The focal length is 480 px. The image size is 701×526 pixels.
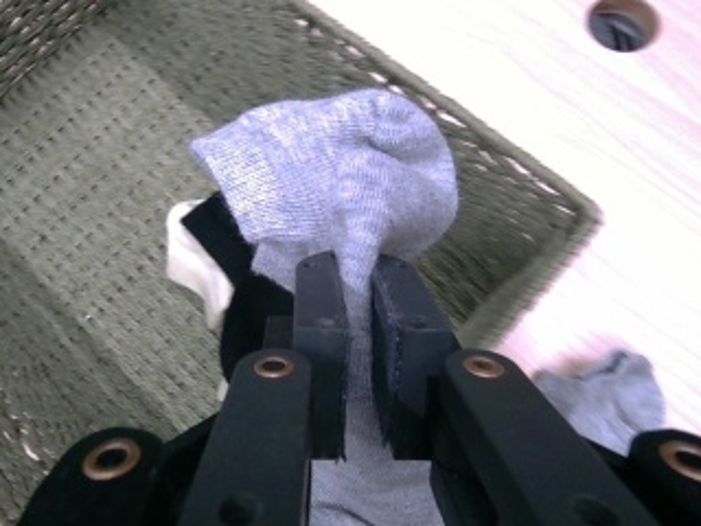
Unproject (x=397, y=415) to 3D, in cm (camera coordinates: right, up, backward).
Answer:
(0.8, -2.6, -8.1)

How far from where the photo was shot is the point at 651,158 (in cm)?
33.6

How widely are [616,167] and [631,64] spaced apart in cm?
8.0

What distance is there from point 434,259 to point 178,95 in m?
0.224

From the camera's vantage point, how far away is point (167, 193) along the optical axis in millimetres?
329

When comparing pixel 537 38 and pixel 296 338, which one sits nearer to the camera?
pixel 296 338

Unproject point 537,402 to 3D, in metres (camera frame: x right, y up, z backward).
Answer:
(0.025, -0.019, -0.066)

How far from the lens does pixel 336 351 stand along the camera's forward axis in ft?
0.257

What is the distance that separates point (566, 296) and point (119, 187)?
313 mm

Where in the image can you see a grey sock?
[336, 187]

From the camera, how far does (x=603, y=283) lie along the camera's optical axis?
31.7 centimetres

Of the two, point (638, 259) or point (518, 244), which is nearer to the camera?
point (518, 244)

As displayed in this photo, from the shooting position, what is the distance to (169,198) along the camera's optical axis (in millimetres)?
329

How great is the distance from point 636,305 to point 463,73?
0.195 meters

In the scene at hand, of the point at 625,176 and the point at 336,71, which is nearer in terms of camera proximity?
the point at 336,71

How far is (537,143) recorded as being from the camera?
340 millimetres

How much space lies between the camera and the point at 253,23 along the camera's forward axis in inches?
11.04

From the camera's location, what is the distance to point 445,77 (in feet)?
1.154
